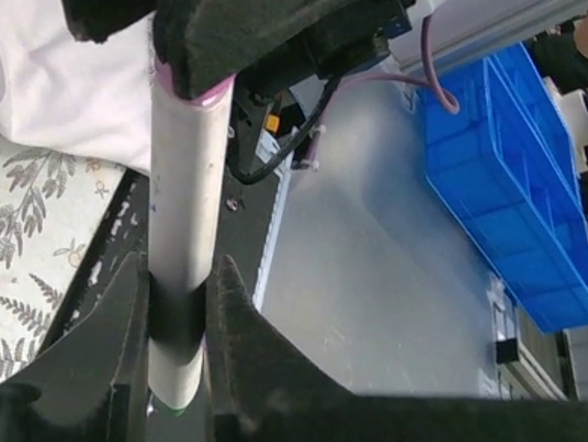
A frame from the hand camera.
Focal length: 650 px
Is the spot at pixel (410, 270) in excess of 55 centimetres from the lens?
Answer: Yes.
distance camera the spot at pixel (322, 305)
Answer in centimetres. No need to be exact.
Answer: 53 centimetres.
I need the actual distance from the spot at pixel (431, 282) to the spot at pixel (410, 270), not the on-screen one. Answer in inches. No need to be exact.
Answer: 2 inches.
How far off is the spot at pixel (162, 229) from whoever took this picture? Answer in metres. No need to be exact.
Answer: 0.12 metres.
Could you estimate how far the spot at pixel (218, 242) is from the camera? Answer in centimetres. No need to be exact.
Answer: 44 centimetres.
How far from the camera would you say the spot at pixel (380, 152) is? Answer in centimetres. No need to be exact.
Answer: 73 centimetres.
